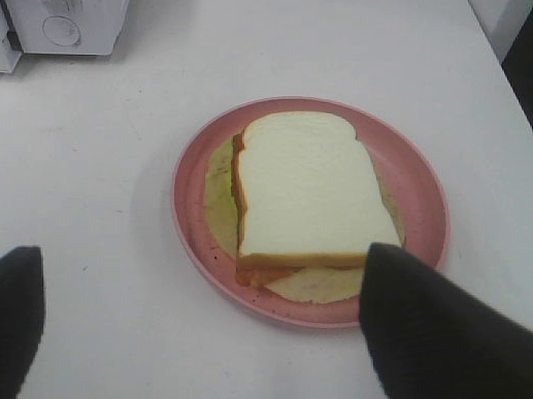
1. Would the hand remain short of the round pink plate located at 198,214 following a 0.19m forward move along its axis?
yes
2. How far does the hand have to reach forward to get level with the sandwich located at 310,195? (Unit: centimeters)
roughly 23.2cm
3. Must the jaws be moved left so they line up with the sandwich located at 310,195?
no
